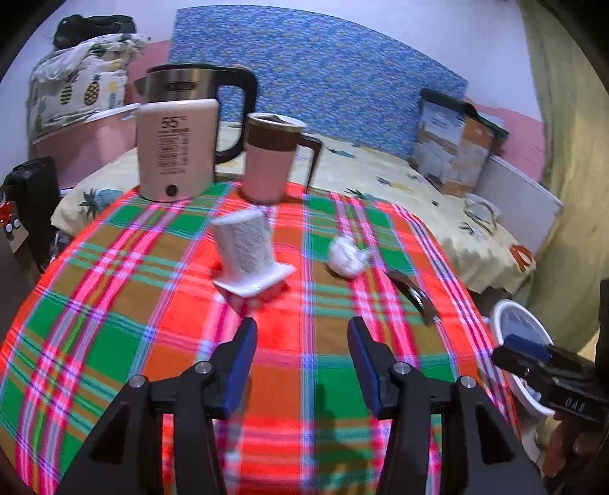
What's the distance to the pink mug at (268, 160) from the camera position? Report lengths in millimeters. 316 mm.
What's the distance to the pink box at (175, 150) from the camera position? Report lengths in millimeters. 275 mm.
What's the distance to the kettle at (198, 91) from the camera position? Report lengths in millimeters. 250 mm.
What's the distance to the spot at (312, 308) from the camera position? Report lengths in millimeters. 224 mm.
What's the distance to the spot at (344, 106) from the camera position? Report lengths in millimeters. 1165 mm.
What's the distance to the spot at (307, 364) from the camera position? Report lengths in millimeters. 178 mm.
